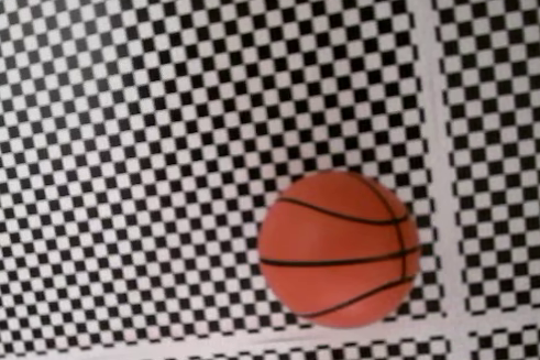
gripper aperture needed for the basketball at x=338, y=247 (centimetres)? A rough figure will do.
6 cm
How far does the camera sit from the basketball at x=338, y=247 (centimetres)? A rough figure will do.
13 cm
